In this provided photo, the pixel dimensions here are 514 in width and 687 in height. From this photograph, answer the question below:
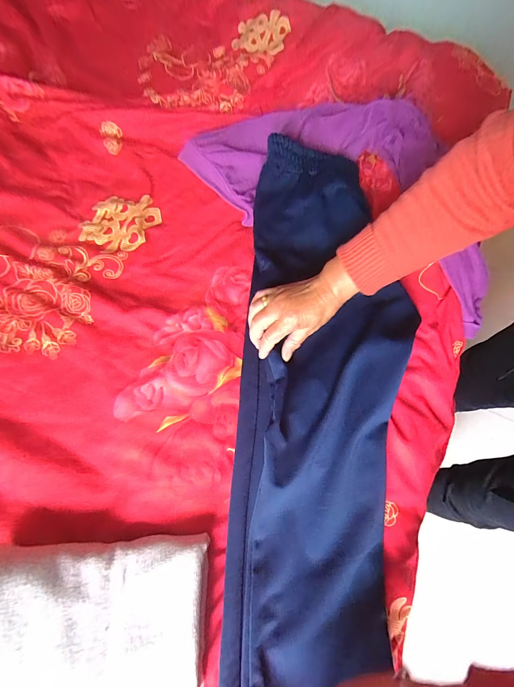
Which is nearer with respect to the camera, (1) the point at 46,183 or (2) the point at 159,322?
(2) the point at 159,322

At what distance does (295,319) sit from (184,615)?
347mm

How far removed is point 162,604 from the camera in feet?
0.973

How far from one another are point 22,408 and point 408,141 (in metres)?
0.788

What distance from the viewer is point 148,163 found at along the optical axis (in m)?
0.588

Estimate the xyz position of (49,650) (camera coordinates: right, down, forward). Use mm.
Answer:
(-194, 294, 275)

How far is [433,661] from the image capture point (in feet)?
2.216

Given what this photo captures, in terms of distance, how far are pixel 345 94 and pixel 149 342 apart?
2.237 feet

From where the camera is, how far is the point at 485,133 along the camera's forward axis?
264 mm

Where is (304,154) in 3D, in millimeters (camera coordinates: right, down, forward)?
(90, -319, 533)

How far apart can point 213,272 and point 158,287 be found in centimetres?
9.0

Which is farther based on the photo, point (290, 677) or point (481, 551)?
point (481, 551)

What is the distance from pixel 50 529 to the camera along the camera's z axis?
0.362 m

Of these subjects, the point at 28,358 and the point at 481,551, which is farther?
the point at 481,551

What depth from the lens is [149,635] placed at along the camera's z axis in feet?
0.928

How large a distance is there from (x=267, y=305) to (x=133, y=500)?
29.9cm

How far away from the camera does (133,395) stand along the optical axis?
1.389ft

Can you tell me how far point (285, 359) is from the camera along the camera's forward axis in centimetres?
41.0

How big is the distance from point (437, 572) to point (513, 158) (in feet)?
3.872

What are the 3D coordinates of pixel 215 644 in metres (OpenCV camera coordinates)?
(-0.044, 0.336, 0.302)

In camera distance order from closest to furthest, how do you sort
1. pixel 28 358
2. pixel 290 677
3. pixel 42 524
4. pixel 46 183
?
pixel 290 677 → pixel 42 524 → pixel 28 358 → pixel 46 183

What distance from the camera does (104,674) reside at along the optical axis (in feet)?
0.876

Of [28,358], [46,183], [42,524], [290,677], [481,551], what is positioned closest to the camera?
[290,677]
